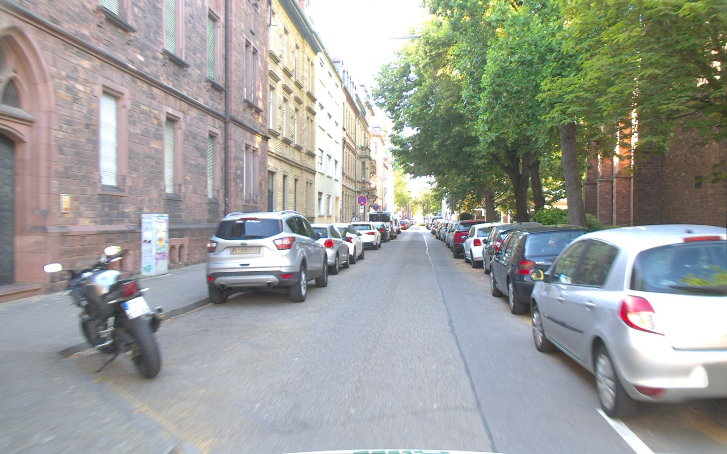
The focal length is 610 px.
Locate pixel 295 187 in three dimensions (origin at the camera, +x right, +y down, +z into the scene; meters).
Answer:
(-3.90, -1.82, 32.37)

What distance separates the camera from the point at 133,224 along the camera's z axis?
14157 millimetres

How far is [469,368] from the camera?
6650 mm

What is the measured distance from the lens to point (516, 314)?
10.5 meters

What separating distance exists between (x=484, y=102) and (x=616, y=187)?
3780 centimetres

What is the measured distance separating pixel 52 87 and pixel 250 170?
12362 mm

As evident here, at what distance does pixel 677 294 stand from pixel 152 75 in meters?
13.6

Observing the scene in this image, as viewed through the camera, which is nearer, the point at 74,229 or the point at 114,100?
the point at 74,229

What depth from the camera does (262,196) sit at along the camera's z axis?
25.0 m

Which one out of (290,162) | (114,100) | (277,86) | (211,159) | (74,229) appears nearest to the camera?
(74,229)

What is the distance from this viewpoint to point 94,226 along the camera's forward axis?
41.0 feet

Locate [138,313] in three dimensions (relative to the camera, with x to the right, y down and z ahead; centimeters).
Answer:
(-221, 82, 584)

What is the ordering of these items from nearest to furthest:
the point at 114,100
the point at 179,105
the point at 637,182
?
the point at 114,100 < the point at 179,105 < the point at 637,182

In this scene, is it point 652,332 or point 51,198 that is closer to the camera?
point 652,332

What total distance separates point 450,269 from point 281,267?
31.6 feet

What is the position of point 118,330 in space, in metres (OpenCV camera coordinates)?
(-2.48, 1.01, 6.04)

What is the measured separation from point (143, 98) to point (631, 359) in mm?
13052

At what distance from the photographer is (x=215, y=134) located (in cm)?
1998

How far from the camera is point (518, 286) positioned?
10.5 m

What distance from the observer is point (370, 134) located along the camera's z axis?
79.9 meters

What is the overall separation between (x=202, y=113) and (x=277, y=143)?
962cm

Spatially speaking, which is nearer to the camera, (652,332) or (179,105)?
(652,332)

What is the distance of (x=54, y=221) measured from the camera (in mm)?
11103
